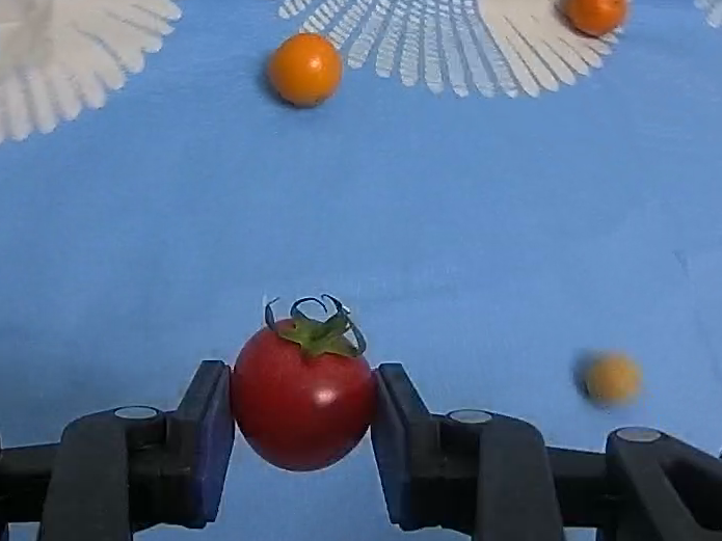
Suppose one were moved onto the camera's line of sight to the other, both keeping their distances. Which of the red cherry tomato at column 301, row 388 or the orange fruit at column 306, row 70 would do the blocking?
[1] the orange fruit
[2] the red cherry tomato
[2]
Leaving out the nearer of the orange fruit at column 306, row 70 and the red cherry tomato at column 301, row 388 to the camera, is the red cherry tomato at column 301, row 388 the one left?
[1] no
[2] yes
[1]
